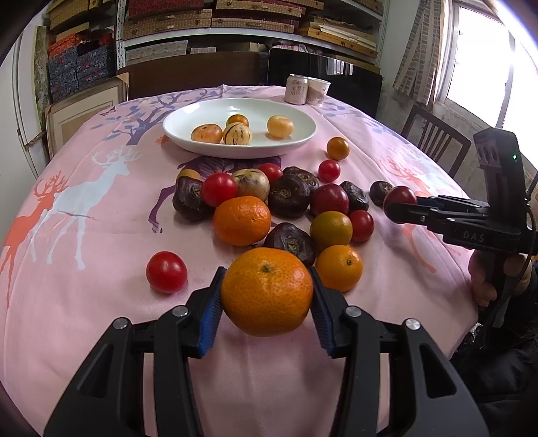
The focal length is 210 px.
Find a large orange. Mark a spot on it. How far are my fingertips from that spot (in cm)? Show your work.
Where the fingertips would meet: pixel (265, 275), depth ≈ 13.1 cm
Large orange: pixel (266, 288), depth ≈ 8.5 cm
Forward = object depth - fingertip depth = 8.5 - 13.1 = -4.6 cm
Right of the fingertips ≈ 0.0 cm
Down from the fingertips ≈ -0.6 cm
Distance = √(forward² + right² + down²) = √((-4.6)² + 0.0² + (-0.6)²) = 4.6 cm
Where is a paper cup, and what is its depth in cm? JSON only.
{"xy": [318, 87], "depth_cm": 50.1}
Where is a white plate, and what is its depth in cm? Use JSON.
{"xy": [180, 123], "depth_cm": 31.0}
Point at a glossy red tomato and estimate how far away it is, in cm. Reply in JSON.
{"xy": [165, 269], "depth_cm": 12.3}
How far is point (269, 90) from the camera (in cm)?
61.7
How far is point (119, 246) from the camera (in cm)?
15.2
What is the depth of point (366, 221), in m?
0.18
